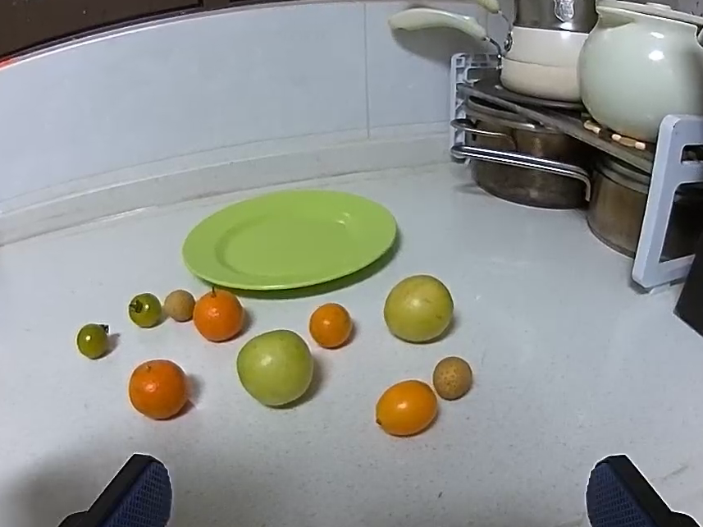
Input: To guide a person at the camera from the yellow-green round fruit seen at (419,309) to the green pear-like fruit seen at (274,368), do I say go left or right?
[A] right [B] left
Output: B
Input: With the camera held level facing south, which way from centre lies the pot rack seen at (569,128), west or east?
[A] east [B] west
Output: B
Input: Hit the pot rack seen at (569,128) sideways toward the nearest side edge of the frame. Which way is that, right or left?
[A] right [B] left
Output: A
